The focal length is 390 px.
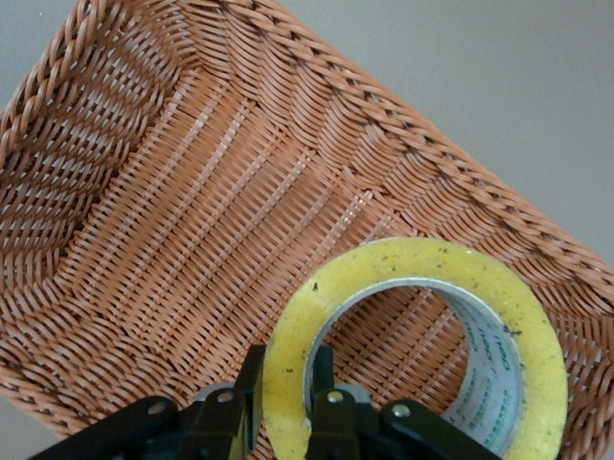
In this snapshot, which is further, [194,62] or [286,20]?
[194,62]

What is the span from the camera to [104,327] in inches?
10.01

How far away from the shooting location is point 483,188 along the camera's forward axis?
0.191 metres

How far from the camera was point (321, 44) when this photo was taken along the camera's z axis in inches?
7.46

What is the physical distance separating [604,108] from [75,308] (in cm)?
37.0

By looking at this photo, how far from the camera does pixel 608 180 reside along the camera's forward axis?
249mm

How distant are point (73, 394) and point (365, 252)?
0.189 meters

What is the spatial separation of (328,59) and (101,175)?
161 mm

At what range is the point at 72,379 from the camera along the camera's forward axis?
22.1 centimetres

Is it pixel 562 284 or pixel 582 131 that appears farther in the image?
pixel 582 131

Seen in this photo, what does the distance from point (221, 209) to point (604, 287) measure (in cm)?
21.8

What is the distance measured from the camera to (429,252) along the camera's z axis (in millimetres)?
142

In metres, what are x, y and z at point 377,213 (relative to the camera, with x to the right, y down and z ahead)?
(0.046, -0.011, 0.248)

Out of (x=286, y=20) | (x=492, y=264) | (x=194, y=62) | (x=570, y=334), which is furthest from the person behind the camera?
(x=194, y=62)

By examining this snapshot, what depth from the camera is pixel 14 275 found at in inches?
9.34

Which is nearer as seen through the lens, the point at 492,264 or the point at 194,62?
the point at 492,264

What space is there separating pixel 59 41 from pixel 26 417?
245 mm

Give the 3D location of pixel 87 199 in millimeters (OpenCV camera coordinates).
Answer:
(-143, -20, 253)

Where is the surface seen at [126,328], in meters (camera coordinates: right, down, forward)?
(-0.121, 0.066, 0.259)

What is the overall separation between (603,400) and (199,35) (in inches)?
11.63

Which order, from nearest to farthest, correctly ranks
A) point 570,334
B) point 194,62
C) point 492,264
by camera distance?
point 492,264
point 570,334
point 194,62

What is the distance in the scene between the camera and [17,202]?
219 millimetres

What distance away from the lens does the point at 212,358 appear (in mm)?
258
